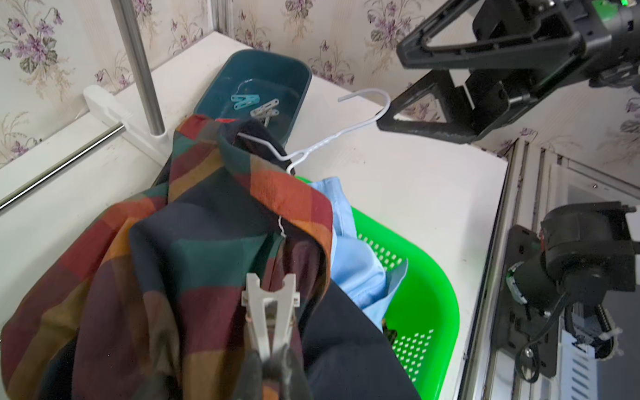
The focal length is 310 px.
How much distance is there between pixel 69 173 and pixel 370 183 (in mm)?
494

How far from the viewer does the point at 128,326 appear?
194 mm

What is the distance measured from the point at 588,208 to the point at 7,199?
732 mm

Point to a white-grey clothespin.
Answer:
[268, 314]

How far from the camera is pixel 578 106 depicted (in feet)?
2.021

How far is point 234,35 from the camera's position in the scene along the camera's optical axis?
0.807 m

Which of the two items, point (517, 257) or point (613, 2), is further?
point (517, 257)

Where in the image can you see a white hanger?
[315,146]

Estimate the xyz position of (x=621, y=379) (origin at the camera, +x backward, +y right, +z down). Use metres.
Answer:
(-0.447, 0.358, 0.202)

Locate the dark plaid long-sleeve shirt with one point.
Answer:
(193, 276)

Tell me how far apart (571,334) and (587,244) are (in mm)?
165

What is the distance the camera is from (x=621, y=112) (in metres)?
0.597

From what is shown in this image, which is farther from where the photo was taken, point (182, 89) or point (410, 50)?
point (182, 89)

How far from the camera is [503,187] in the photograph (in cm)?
62.1

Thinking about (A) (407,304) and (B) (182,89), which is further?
(B) (182,89)

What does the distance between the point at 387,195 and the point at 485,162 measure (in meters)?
0.220

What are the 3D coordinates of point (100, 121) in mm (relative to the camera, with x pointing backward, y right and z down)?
(-516, -406, -135)

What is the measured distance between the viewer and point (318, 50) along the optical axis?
0.743m

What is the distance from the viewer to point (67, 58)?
1.538 feet

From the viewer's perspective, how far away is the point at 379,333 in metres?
0.249
